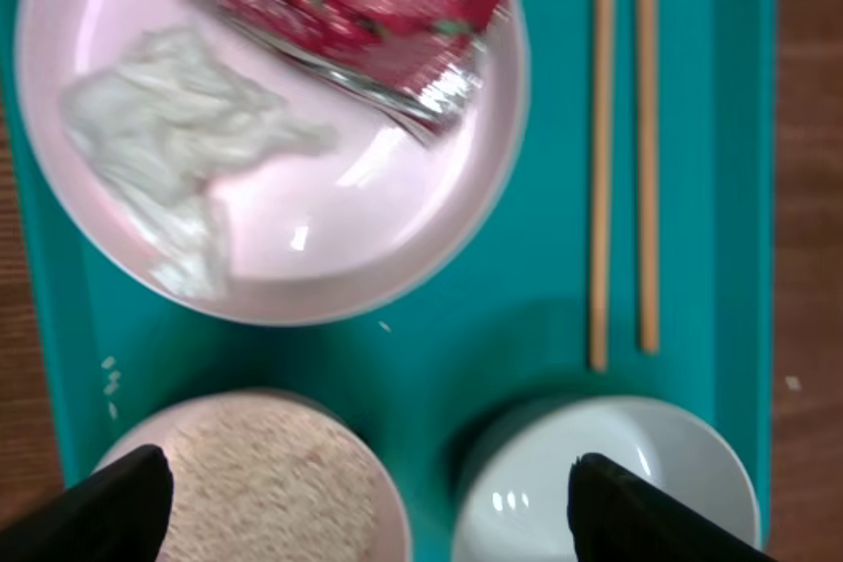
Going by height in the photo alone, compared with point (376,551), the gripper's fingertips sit higher.
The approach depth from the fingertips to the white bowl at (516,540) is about 9 centimeters.
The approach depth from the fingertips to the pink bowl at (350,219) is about 14 centimeters.
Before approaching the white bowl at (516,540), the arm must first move 7 centimeters right and 14 centimeters down.
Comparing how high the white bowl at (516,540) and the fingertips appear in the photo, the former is lower.
